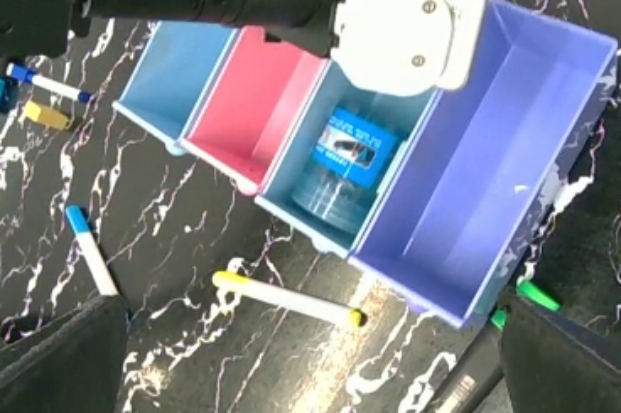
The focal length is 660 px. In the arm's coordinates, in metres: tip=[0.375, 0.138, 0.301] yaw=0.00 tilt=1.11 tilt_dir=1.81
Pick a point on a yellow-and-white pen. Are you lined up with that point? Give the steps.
Yellow-and-white pen: pixel (336, 314)
Going straight down, the gripper lands at: (526, 332)
Offset right in the picture ≈ -0.126 m
Offset up in the picture ≈ 0.015 m
Picture right, in the arm's axes = (cos(yaw), sin(yaw)) = (cos(0.00), sin(0.00)) = (1.000, 0.000)
Picture up, in the arm's axes = (-sin(yaw), cos(yaw)) = (0.000, 1.000)
Move = offset right * picture right + offset up * picture up = -0.126 * (1.000, 0.000) + 0.015 * (0.000, 1.000) = (-0.126, 0.015) m
New position = tip + move = (0.375, 0.138) + (-0.126, 0.015) = (0.249, 0.153) m
Distance to move = sqrt((-0.126)^2 + 0.015^2) = 0.127 m
Lined up (within 0.02 m)? 0.127 >= 0.02, so no
